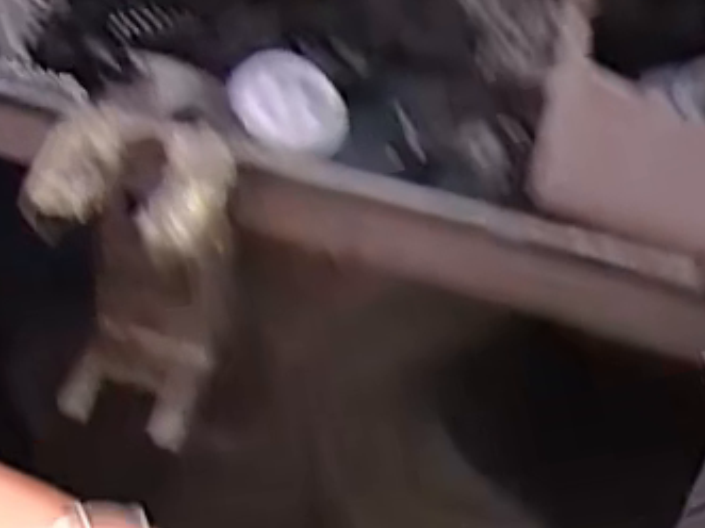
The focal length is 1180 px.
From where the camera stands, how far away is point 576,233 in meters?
0.523

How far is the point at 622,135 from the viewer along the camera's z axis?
19.11 inches

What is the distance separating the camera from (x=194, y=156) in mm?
512

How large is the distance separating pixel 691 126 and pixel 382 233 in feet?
0.476

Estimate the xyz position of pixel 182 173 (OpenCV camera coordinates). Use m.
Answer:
(-0.073, -0.039, 0.502)

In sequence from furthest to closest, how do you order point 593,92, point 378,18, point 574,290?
point 378,18 > point 574,290 > point 593,92

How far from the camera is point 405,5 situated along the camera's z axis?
0.607 meters

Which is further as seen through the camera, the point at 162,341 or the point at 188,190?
the point at 162,341

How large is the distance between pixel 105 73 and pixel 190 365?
156 millimetres

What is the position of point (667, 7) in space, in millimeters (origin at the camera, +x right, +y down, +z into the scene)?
(132, -108, 524)

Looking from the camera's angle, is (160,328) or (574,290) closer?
(574,290)

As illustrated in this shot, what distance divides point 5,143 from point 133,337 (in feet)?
0.395

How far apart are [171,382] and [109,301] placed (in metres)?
0.055

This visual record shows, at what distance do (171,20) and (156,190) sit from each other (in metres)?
0.137

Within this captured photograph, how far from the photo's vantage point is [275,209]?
563 millimetres

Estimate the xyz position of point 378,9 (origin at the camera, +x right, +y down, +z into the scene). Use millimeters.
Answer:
(12, -128, 610)

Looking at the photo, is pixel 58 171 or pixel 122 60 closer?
pixel 58 171

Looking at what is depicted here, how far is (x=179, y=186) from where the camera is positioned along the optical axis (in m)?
0.496

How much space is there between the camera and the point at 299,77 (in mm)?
555

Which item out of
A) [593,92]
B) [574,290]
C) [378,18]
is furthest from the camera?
[378,18]

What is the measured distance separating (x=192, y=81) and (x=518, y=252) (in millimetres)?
176

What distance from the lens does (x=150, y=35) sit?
591mm

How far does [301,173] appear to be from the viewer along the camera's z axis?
534 millimetres
